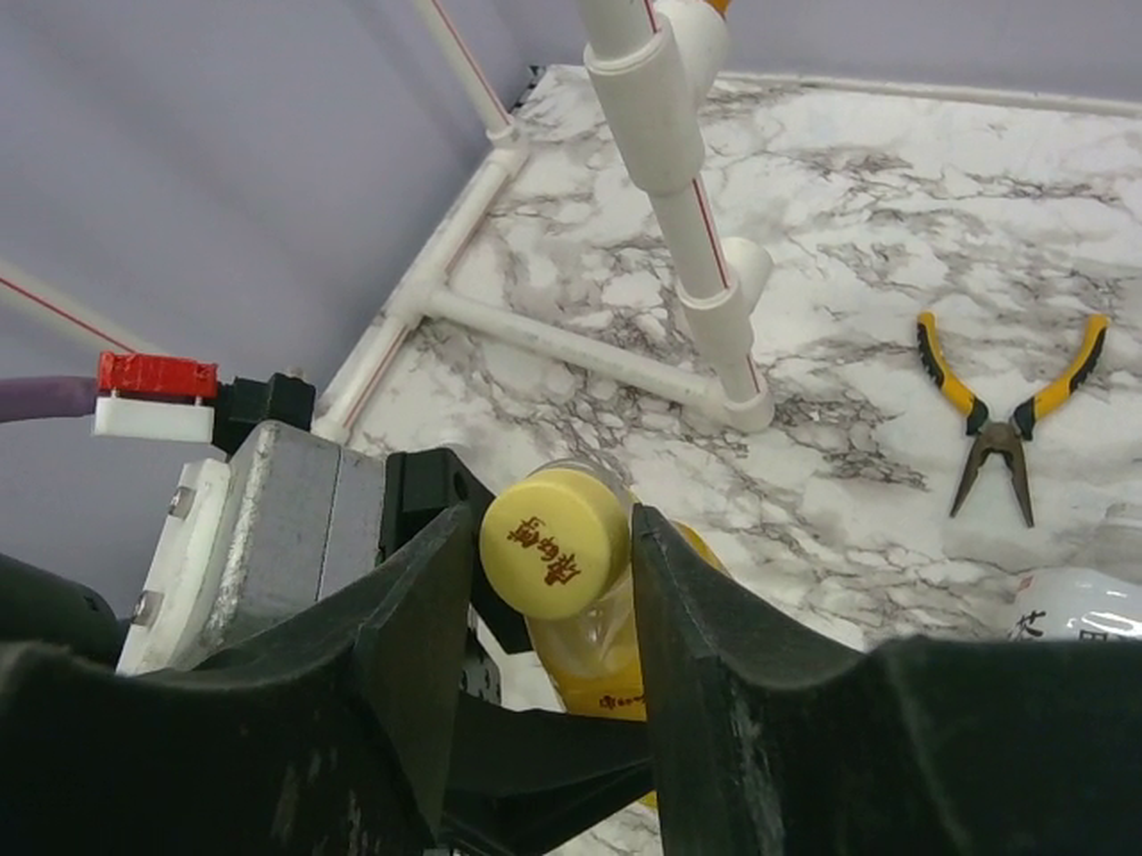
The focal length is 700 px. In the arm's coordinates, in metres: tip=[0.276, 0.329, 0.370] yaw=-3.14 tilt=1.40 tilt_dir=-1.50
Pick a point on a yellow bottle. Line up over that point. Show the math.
Yellow bottle: at (557, 530)
Spot straight below the gripper: (549, 524)
Error right in the picture ≈ 0.005 m
Error up in the picture ≈ -0.004 m
Picture right, in the arm's axes = (cos(yaw), sin(yaw)) = (cos(-3.14), sin(-3.14)) = (-1.000, -0.002)
Picture up, in the arm's axes = (-sin(yaw), cos(yaw)) = (0.002, -1.000)
Move = error right × picture right + error up × picture up = 0.005 × (-1.000, -0.002) + (-0.004) × (0.002, -1.000) = (-0.005, 0.004) m
New position = tip + move = (0.276, 0.329) + (-0.005, 0.004) = (0.271, 0.333) m
Distance to move = √((-0.005)² + 0.004²) = 0.006 m
Lined up before moving (within 0.02 m)? 0.006 < 0.02, so yes
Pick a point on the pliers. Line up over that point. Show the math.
Pliers: at (1001, 437)
Spot straight below the gripper: (549, 524)
Error right in the picture ≈ 0.157 m
Error up in the picture ≈ 0.157 m
Picture right, in the arm's axes = (cos(yaw), sin(yaw)) = (cos(-3.14), sin(-3.14)) = (-1.000, -0.002)
Picture up, in the arm's axes = (-sin(yaw), cos(yaw)) = (0.002, -1.000)
Move = error right × picture right + error up × picture up = 0.157 × (-1.000, -0.002) + 0.157 × (0.002, -1.000) = (-0.157, -0.157) m
New position = tip + move = (0.276, 0.329) + (-0.157, -0.157) = (0.119, 0.172) m
Distance to move = √((-0.157)² + (-0.157)²) = 0.222 m
Lined up before moving (within 0.02 m)? 0.222 ≥ 0.02, so no
